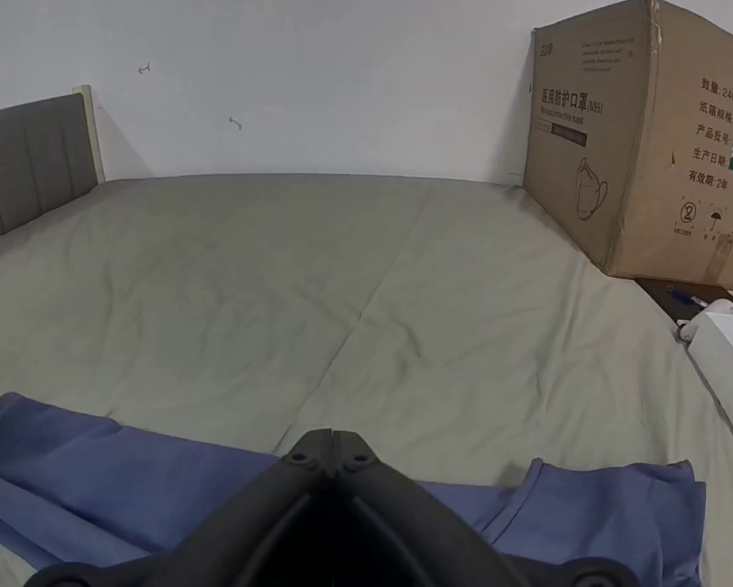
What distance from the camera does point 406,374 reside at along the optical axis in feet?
1.29

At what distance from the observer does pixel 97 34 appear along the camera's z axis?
0.92 meters

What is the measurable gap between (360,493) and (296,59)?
1200 millimetres

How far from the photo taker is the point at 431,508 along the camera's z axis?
0.07m

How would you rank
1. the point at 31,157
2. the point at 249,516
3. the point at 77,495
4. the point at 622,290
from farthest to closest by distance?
1. the point at 31,157
2. the point at 622,290
3. the point at 77,495
4. the point at 249,516

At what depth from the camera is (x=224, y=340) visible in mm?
422

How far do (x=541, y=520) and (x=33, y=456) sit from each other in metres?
0.41

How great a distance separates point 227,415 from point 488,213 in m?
0.74

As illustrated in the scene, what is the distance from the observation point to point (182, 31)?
3.091 ft

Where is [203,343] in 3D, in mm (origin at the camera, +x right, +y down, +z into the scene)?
(-188, 60, 416)

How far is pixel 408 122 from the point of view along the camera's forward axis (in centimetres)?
107.9

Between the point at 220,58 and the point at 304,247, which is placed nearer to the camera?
the point at 304,247

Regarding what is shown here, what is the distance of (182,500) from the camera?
232 millimetres

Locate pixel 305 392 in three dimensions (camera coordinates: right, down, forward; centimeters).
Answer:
(-5.9, 9.7, 36.4)

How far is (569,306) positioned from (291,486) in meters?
0.54

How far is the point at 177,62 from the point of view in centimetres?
99.8

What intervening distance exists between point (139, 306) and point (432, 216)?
609mm

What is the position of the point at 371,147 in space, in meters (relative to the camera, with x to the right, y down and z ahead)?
(0.022, -0.448, 1.126)

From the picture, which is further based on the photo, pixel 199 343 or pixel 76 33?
pixel 76 33

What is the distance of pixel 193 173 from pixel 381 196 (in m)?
0.71

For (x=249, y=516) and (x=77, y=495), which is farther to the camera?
(x=77, y=495)

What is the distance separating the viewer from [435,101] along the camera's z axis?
1.04 meters

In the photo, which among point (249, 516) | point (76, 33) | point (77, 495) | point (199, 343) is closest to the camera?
point (249, 516)
